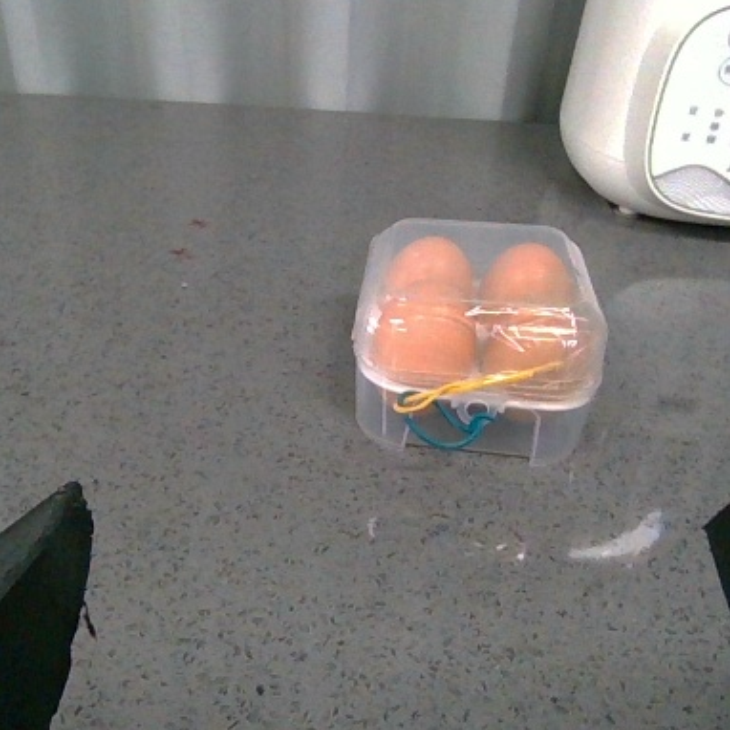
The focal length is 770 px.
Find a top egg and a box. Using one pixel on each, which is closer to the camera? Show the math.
Top egg: pixel (430, 262), depth ≈ 33.6 cm
Box: pixel (480, 325), depth ≈ 30.0 cm
Comparison: 30.0 < 33.6
Closer: box
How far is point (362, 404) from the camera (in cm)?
31.6
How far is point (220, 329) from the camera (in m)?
0.39
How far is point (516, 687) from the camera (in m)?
0.22
